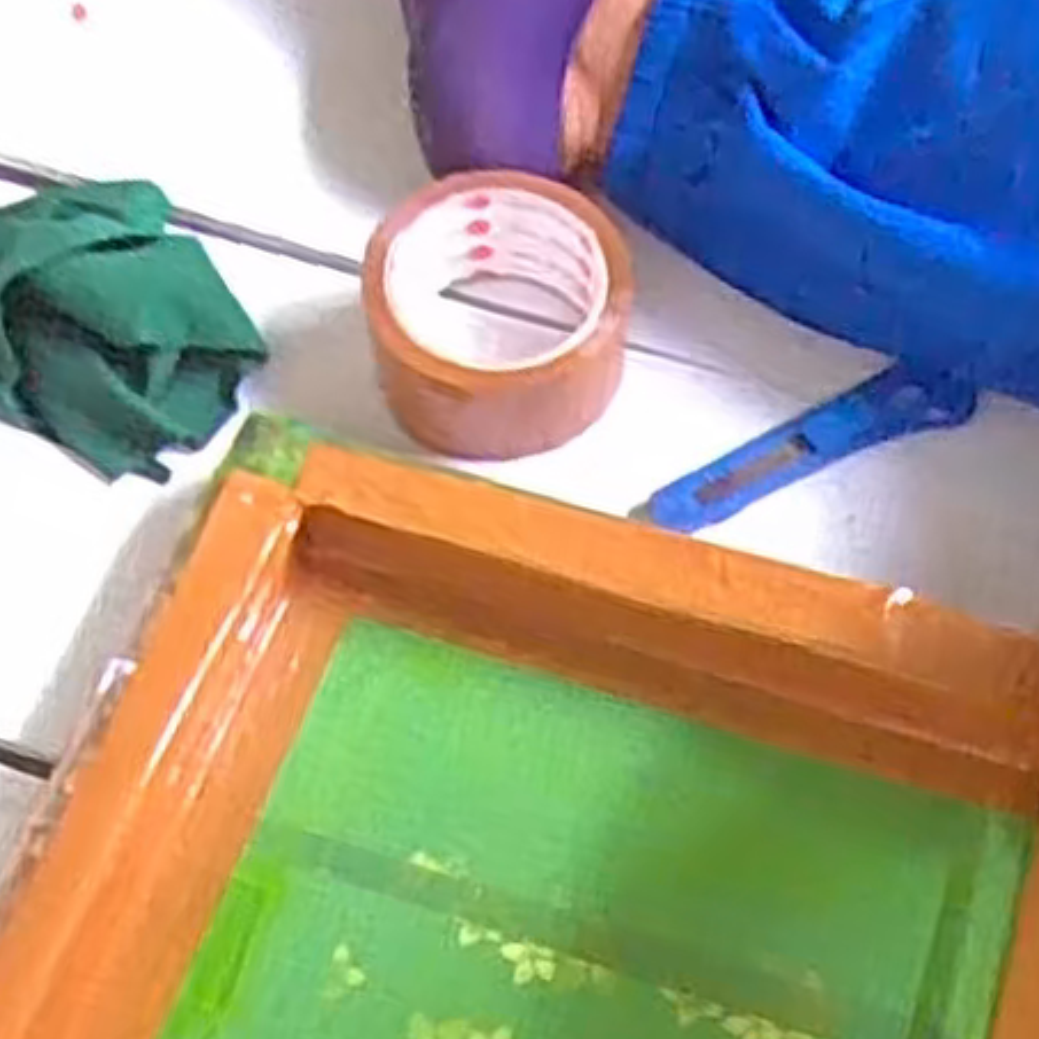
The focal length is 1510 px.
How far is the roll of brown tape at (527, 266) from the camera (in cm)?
56.7
